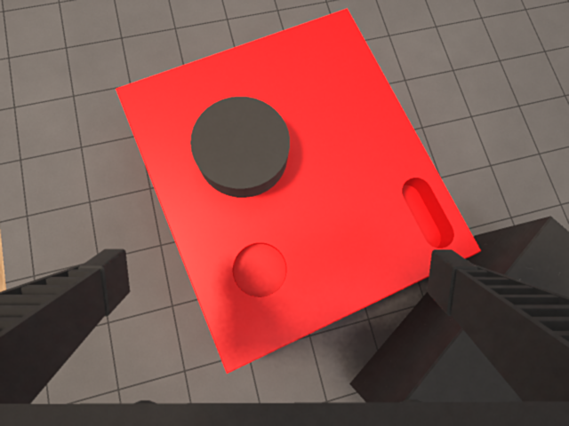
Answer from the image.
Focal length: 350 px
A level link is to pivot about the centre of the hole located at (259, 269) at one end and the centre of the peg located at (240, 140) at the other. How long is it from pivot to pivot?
6.6 centimetres

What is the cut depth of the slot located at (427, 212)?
1.5 centimetres

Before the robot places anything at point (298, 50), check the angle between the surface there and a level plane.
0 degrees

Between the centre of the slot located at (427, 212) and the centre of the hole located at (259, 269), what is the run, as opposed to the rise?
10.0 centimetres

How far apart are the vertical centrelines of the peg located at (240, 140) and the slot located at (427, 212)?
11.0 centimetres

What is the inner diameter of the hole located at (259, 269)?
2.9 centimetres

